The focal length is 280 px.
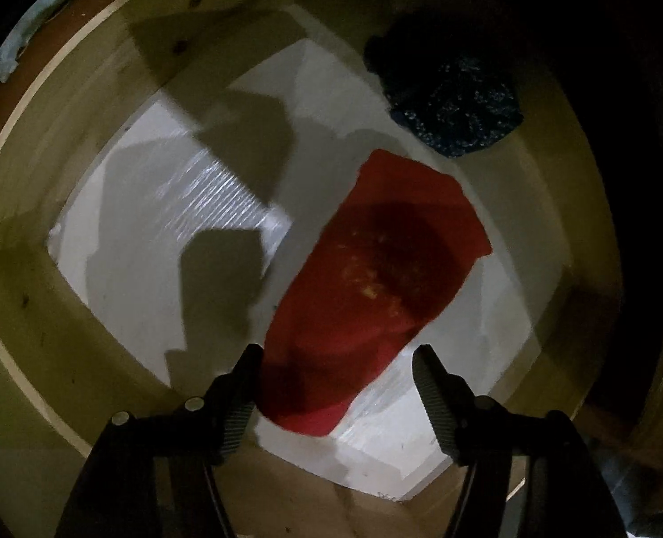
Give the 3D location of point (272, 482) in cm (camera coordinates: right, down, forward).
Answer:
(-3.5, 12.2, 12.0)

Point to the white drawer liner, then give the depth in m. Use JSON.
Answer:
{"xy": [132, 242], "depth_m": 0.116}

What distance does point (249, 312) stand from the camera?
0.137 metres

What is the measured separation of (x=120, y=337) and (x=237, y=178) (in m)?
0.109

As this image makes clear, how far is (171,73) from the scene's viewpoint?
0.096m

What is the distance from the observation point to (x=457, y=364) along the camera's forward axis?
17.5cm

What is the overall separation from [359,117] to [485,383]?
0.215 meters

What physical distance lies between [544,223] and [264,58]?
242mm

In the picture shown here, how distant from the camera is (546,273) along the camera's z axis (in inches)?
7.54

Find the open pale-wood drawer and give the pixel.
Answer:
(96, 108)

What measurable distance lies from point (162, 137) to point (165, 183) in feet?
0.086

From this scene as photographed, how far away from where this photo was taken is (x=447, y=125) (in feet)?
0.402

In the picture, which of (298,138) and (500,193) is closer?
(298,138)

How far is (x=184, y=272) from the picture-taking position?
0.126 metres

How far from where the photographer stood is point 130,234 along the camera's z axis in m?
0.115

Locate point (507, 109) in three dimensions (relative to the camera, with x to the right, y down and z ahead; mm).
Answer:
(90, -84, 105)

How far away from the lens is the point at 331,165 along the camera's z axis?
0.138 meters

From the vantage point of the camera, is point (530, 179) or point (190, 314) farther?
point (530, 179)
